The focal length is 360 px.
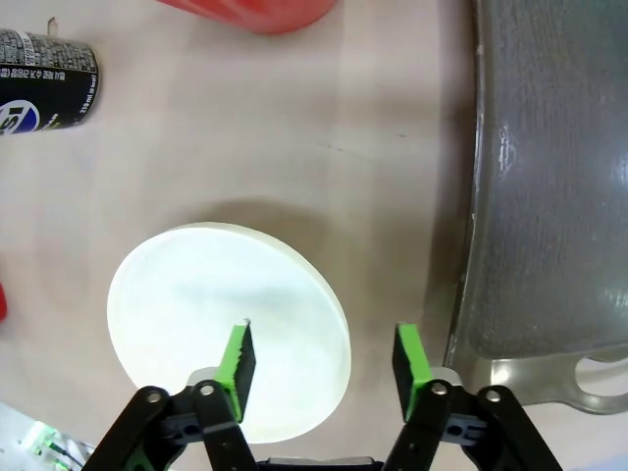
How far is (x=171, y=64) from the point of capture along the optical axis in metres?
0.15

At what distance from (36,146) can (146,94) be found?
0.305 ft

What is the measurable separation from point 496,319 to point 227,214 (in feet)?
0.51

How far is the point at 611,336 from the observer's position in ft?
0.57

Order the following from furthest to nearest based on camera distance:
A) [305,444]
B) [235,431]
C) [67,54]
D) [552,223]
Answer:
[305,444], [552,223], [67,54], [235,431]

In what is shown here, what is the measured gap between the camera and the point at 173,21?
0.472ft

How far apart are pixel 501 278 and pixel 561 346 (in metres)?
0.07

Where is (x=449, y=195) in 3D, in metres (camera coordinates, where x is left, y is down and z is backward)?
(-0.062, -0.023, -0.161)

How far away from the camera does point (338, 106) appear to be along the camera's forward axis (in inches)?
6.02

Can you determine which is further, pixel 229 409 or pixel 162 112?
pixel 162 112

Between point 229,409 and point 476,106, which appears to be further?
point 476,106

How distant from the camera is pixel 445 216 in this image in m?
0.17

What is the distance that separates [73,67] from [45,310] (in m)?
0.18

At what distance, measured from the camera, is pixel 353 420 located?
0.690 feet

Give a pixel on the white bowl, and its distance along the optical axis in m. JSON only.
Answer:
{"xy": [196, 293], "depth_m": 0.159}

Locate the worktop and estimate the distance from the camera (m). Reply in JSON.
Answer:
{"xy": [373, 147], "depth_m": 0.158}

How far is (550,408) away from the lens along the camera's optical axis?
7.86 inches

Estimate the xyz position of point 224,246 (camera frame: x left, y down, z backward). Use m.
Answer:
(0.039, 0.001, -0.144)

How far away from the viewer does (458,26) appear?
136 mm
